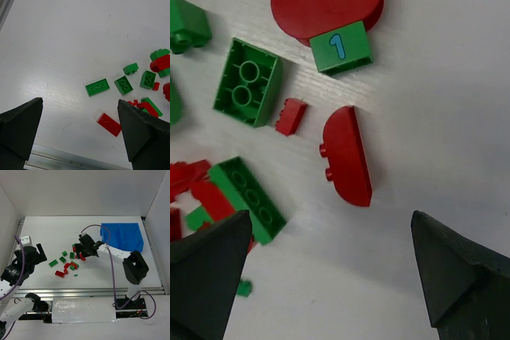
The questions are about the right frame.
fingertips to the red half-round brick @ (347, 157) along approach axis:
0.047 m
the red half-round brick @ (347, 157) side-to-side offset:
right: 0.009 m
